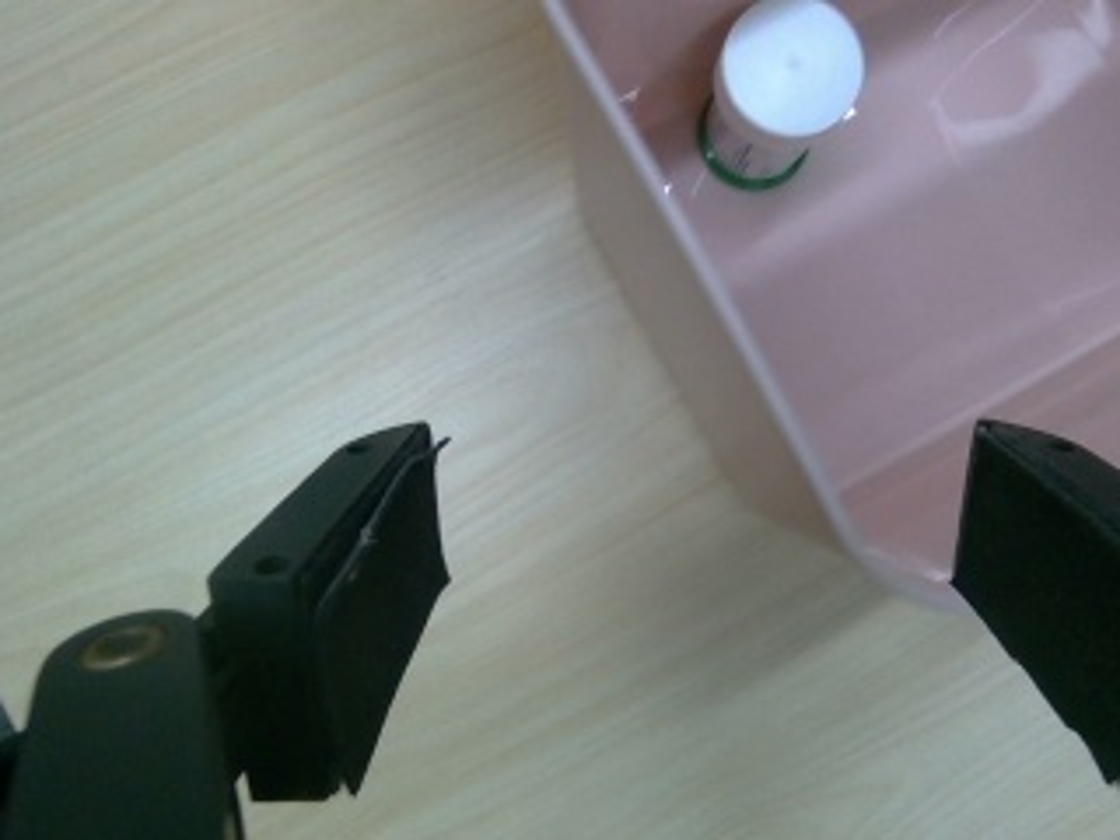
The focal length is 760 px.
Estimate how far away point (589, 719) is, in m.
0.26
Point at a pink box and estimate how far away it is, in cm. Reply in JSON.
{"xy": [1055, 253], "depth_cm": 27.2}
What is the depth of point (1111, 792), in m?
0.27
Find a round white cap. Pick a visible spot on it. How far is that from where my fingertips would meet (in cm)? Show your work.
Where the fingertips would meet: pixel (691, 470), depth: about 11.4 cm
Round white cap: pixel (789, 78), depth: about 21.1 cm
Ahead = object depth - fingertip depth = 21.1 - 11.4 = 9.7 cm
Right of the fingertips: about 3.6 cm
Down from the fingertips: about -10.3 cm
Straight-line distance = sqrt(ahead^2 + right^2 + down^2) = sqrt(9.7^2 + 3.6^2 + (-10.3)^2) = 14.6 cm
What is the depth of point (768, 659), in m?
0.26
